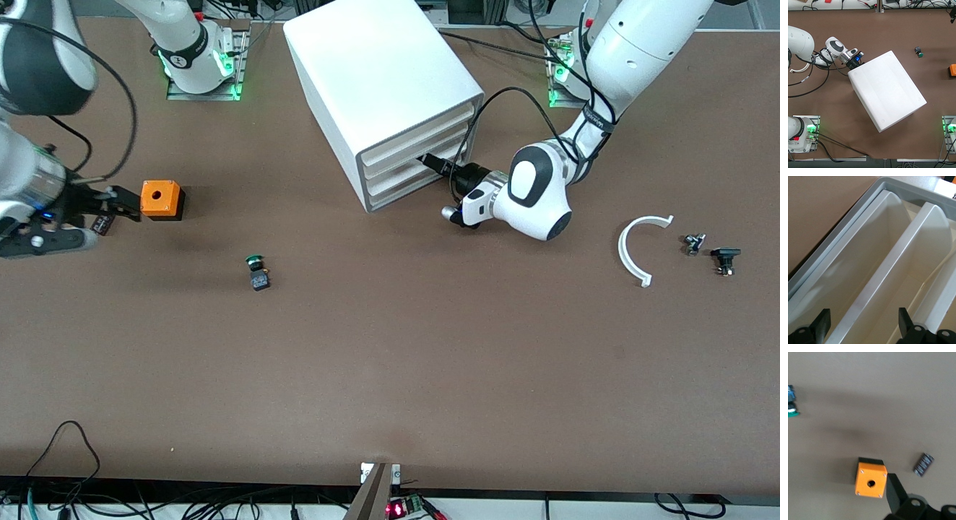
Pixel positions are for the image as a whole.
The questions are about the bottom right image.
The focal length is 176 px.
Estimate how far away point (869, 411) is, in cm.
46.5
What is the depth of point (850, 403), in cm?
45.9
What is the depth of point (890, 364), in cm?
43.4
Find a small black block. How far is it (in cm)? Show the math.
Position in the image: (923, 464)
Endpoints: (916, 473), (929, 454)
Size in pixels = sqrt((929 - 916)^2 + (473 - 454)^2) = 23 px
Real size ≈ 6.4 cm
Depth = focal length * real size / size in pixels = 176 * 6.4 / 23 = 49.0 cm
